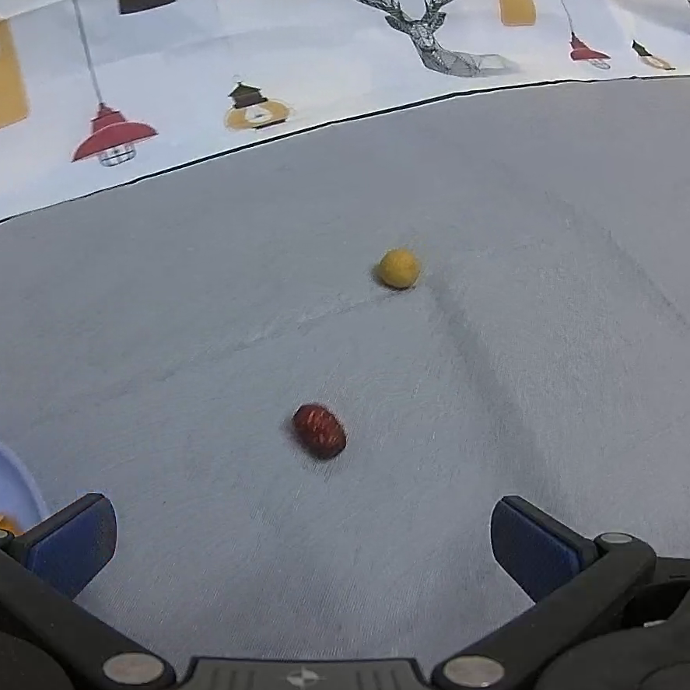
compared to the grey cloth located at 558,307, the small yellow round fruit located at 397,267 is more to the left in this shot.
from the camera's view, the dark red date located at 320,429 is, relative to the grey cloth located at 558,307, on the left.
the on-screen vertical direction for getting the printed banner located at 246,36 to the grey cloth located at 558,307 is down
